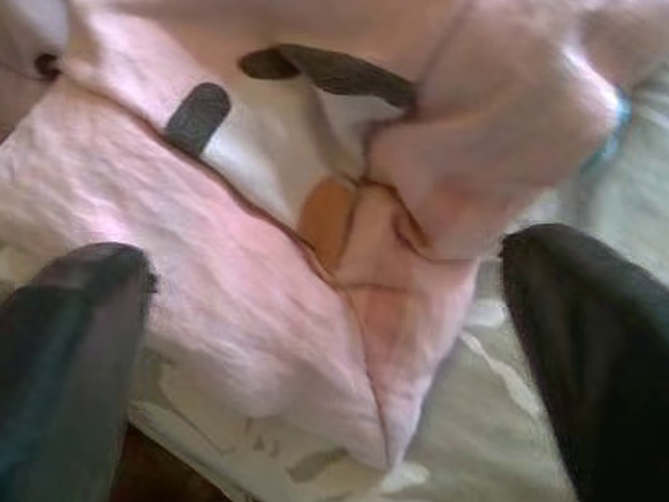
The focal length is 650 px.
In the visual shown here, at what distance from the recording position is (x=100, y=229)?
152 millimetres

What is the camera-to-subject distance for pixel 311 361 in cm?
16.3

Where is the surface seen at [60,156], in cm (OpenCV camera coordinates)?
(-6.8, -2.3, 15.5)

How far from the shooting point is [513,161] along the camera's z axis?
143 mm

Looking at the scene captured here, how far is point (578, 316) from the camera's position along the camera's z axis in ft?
0.268

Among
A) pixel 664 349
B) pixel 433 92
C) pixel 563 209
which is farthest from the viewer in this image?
pixel 563 209

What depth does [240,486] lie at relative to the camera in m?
0.219

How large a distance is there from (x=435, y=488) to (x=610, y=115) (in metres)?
0.120

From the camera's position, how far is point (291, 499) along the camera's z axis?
0.210 metres

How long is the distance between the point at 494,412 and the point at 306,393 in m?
0.055

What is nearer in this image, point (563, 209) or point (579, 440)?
point (579, 440)

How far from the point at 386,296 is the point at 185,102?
0.071m

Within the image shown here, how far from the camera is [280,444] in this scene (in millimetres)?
210

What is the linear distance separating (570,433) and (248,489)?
0.156 m

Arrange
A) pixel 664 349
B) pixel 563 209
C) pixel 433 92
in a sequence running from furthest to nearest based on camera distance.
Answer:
pixel 563 209 → pixel 433 92 → pixel 664 349

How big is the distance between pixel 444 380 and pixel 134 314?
4.36 inches

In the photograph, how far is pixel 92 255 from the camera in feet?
0.294

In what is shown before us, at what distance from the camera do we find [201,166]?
0.511 feet

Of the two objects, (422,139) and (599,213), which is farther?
(599,213)

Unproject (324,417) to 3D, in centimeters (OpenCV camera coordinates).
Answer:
(-0.3, 4.5, 17.4)

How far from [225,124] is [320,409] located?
0.257ft

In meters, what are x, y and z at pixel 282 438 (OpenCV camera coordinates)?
(-0.018, 0.060, 0.208)

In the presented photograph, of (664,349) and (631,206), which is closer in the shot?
(664,349)
